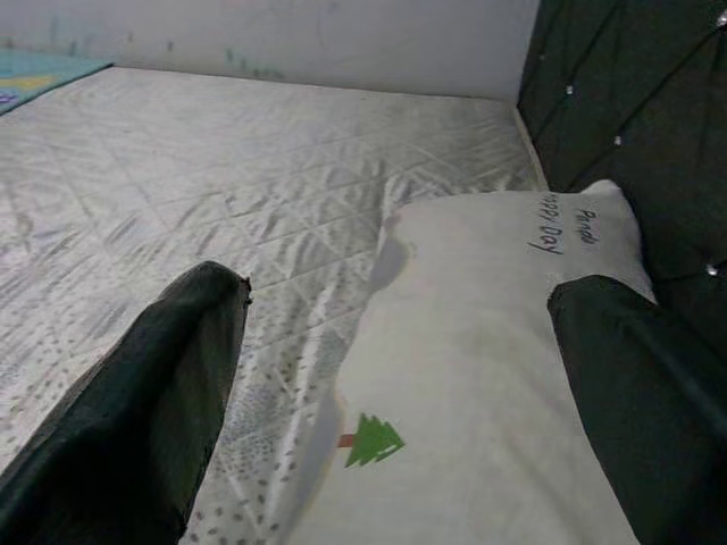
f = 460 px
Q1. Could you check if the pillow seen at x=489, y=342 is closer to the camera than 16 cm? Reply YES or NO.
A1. NO

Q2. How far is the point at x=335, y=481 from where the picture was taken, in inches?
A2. 13.1 in

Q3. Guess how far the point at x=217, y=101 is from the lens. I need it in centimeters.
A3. 121.2 cm

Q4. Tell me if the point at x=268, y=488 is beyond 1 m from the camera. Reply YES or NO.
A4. NO

